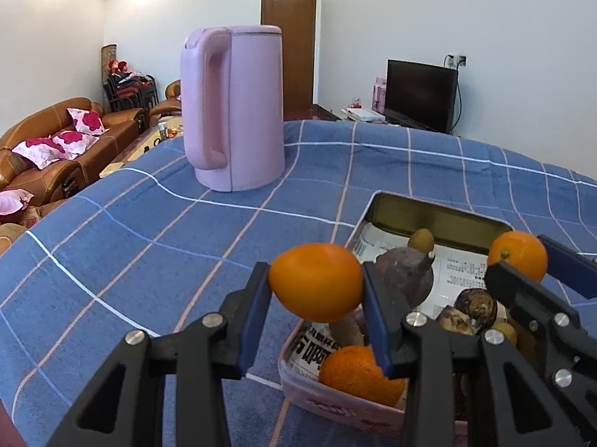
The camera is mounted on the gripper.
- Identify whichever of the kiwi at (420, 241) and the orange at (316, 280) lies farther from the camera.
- The kiwi is farther.
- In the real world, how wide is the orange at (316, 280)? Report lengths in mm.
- The orange at (316, 280): about 38 mm.
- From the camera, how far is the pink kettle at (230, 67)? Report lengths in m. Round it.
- Maybe 0.27 m.
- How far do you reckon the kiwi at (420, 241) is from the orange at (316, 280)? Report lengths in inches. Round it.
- Looks like 6 in.
